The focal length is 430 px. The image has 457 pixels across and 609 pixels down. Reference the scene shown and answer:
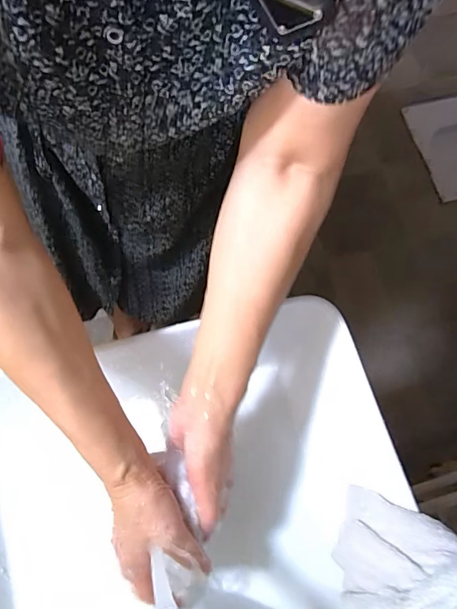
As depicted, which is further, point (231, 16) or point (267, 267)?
point (267, 267)

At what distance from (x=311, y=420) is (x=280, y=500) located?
0.10 metres

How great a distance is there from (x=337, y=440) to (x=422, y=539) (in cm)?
12.6

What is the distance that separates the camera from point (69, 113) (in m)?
0.27

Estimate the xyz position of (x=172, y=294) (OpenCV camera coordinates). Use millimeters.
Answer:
(-116, -15, 871)

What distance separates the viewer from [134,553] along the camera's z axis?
1.129ft

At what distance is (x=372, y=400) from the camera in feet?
1.48

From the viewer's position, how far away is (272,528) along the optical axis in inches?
19.27

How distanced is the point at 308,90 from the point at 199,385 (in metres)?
0.23

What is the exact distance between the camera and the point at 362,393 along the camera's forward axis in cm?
46.0

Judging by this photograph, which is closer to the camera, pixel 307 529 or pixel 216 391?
pixel 216 391

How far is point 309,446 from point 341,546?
11.4 cm

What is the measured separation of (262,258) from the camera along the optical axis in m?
0.35

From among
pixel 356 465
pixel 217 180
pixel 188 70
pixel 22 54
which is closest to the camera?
pixel 22 54

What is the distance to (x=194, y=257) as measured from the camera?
2.454 ft

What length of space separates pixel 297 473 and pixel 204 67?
0.43m

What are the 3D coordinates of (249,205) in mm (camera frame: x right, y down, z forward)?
(15, -74, 350)

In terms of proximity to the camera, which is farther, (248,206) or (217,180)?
(217,180)

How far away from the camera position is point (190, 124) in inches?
12.06

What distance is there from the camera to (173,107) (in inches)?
11.49

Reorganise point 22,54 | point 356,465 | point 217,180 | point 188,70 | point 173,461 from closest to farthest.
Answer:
point 22,54 < point 188,70 < point 173,461 < point 356,465 < point 217,180

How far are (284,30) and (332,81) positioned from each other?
0.149 feet

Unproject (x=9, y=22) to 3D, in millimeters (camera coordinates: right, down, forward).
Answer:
(-103, -130, 214)
